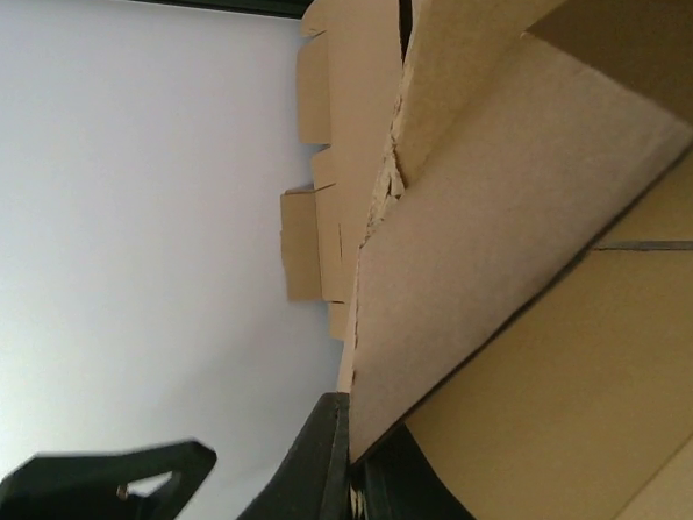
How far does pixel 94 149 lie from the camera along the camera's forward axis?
65.9 centimetres

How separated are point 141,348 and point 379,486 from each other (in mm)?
711

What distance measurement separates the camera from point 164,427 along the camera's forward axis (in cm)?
70.3

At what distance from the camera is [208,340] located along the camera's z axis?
0.722m

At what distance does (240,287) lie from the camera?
0.737 metres

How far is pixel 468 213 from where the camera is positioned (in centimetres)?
7.5

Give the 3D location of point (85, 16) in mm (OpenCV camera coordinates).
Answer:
(-380, -354, 649)

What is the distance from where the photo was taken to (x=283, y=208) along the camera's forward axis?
0.746m

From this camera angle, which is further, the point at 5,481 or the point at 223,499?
the point at 223,499

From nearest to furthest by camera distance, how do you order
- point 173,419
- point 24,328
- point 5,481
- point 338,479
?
point 338,479
point 5,481
point 24,328
point 173,419

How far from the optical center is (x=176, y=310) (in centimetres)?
70.5

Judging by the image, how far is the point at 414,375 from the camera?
68mm

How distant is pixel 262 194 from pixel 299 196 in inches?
2.40

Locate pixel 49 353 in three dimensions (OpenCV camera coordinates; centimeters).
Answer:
(-42.6, 13.3, 64.6)

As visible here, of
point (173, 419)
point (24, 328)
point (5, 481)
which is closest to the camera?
point (5, 481)

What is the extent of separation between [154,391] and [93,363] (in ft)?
0.317

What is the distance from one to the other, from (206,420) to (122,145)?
0.444 m

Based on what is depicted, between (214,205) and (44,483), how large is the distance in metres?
0.578

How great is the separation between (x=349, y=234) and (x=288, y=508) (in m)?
0.600

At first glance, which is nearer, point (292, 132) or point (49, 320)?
point (49, 320)

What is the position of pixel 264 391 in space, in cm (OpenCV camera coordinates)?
(-13.6, 21.8, 75.4)

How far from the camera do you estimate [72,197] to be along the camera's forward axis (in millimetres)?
652
